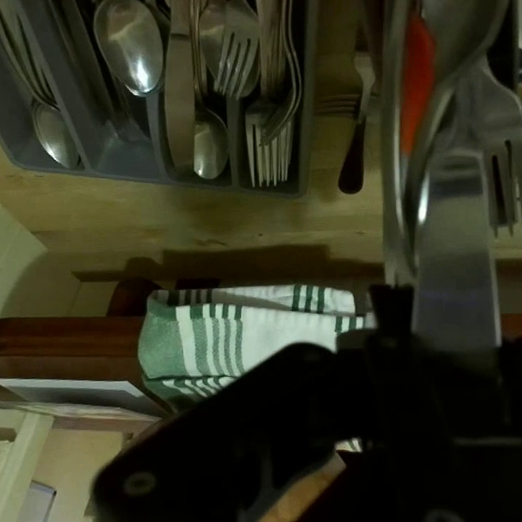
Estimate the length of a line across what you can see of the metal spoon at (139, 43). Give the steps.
Real size ≈ 4.1 cm
Edge pixels: (102, 54), (161, 37)
Size in pixels = √((161 − 102)² + (54 − 37)²) = 61 px
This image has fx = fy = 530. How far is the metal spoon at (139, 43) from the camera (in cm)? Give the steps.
Depth = focal length × real size ÷ size in pixels = 530 × 4.1 ÷ 61 = 35.6 cm
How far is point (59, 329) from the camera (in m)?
0.53
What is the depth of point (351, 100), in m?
0.41
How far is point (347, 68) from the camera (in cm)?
39.0
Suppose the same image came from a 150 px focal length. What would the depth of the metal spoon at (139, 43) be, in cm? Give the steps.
Depth = focal length × real size ÷ size in pixels = 150 × 4.1 ÷ 61 = 10.1 cm
